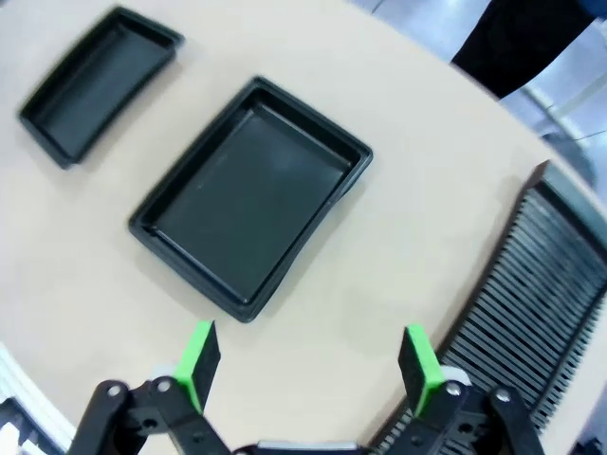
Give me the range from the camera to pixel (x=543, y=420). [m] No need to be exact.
Depth: 0.27 metres.
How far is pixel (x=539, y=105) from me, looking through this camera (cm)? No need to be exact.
Approximately 137 centimetres.
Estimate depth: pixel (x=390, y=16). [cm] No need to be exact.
It's 142 centimetres away.
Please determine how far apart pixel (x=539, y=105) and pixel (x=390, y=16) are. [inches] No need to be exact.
Looks like 35 inches.
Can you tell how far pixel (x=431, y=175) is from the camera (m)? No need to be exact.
Around 0.33 metres.
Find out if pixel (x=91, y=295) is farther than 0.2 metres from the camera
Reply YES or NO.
YES
